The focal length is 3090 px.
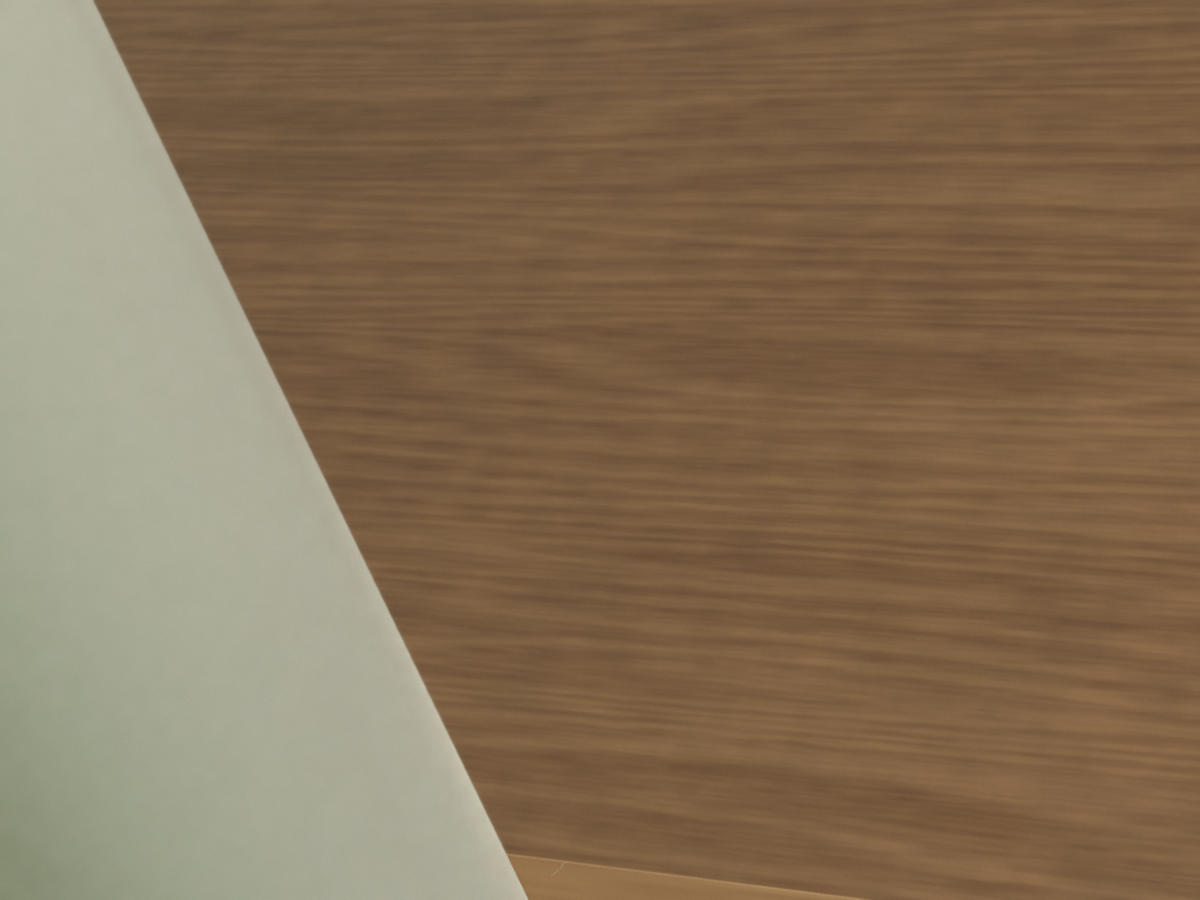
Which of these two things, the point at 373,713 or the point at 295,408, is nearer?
the point at 373,713

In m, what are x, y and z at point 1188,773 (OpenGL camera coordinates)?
(0.361, -0.198, -1.897)

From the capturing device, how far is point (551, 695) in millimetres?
2118

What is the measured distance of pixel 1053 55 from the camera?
248.3cm

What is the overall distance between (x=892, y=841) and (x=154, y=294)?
5.379 feet

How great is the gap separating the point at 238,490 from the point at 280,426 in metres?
0.01

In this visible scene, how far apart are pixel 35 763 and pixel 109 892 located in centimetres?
2.2

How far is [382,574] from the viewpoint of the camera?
2266 millimetres

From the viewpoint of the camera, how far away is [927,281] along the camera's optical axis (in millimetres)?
2322

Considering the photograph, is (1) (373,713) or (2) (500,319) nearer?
(1) (373,713)

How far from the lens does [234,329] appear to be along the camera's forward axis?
0.35m

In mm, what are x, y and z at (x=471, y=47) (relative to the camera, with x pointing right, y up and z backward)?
(-115, 359, -2758)

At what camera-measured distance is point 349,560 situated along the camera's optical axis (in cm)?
37.1

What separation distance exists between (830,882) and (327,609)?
1590 mm

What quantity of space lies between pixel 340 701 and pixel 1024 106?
7.008ft

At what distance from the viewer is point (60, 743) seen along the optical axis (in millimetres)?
339

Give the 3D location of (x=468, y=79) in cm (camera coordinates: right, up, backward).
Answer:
(-11.6, 32.6, -272.1)

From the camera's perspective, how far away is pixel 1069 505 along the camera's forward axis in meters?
2.10

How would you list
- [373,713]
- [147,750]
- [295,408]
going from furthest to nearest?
[295,408], [373,713], [147,750]

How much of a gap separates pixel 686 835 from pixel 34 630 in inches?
65.95

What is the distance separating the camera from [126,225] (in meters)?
0.32

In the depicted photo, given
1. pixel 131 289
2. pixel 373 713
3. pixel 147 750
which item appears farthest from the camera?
pixel 373 713
